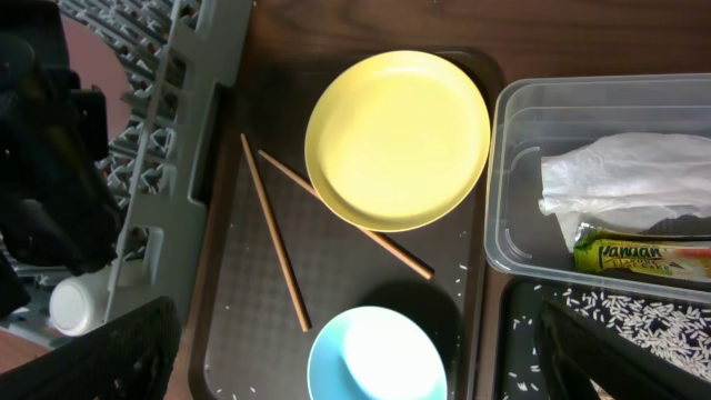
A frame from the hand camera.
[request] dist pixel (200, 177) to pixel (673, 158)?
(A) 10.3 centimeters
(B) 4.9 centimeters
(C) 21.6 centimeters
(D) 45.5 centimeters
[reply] (D) 45.5 centimeters
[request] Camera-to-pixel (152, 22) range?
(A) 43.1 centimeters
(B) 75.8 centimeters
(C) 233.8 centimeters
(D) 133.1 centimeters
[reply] (A) 43.1 centimeters
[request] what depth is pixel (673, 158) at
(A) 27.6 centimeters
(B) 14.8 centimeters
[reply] (A) 27.6 centimeters
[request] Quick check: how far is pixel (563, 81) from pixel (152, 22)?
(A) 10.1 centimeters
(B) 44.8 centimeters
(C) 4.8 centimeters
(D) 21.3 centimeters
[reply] (B) 44.8 centimeters
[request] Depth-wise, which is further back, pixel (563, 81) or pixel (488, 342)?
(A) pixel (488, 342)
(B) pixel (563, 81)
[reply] (A) pixel (488, 342)
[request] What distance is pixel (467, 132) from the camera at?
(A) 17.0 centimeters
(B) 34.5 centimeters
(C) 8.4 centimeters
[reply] (B) 34.5 centimeters
